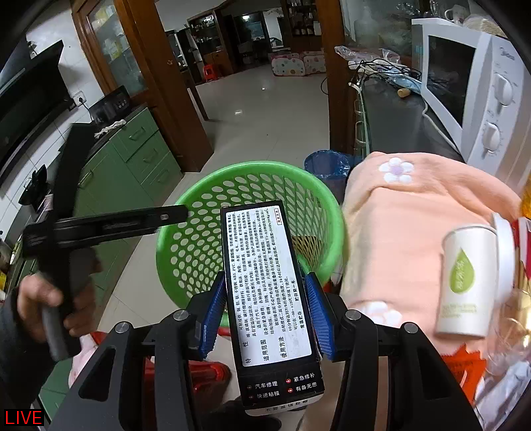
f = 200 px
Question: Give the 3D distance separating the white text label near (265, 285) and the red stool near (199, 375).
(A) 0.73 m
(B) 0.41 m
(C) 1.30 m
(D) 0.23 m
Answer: A

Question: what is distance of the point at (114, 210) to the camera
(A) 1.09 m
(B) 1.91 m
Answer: A

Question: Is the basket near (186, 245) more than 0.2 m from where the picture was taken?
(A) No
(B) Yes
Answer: B

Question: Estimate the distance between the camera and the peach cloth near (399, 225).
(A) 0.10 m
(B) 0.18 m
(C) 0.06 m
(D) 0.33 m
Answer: B

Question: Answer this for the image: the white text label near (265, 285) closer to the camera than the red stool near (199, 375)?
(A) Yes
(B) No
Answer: A

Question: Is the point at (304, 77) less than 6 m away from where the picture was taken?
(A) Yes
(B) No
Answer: A

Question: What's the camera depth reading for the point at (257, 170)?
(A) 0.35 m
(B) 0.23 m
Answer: A

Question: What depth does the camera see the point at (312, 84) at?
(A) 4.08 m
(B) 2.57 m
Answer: B

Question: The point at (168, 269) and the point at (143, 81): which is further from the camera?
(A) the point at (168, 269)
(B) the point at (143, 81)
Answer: B

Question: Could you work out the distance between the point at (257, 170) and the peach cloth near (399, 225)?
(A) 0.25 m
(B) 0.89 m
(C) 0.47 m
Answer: A

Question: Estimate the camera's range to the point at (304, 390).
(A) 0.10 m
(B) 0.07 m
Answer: B

